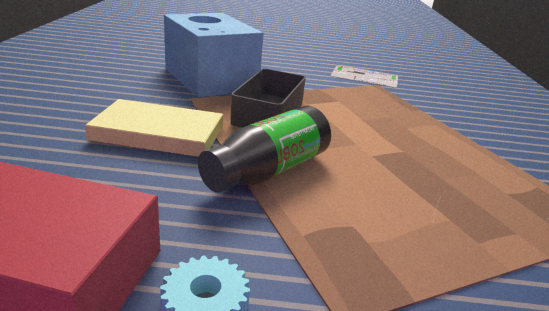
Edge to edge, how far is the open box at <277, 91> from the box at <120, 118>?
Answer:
0.011 m.
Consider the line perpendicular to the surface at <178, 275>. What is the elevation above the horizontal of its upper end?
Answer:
90 deg.
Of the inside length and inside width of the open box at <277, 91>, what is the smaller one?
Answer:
0.046 m.
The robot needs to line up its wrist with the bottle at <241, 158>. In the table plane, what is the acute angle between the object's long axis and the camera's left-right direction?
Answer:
47 deg.
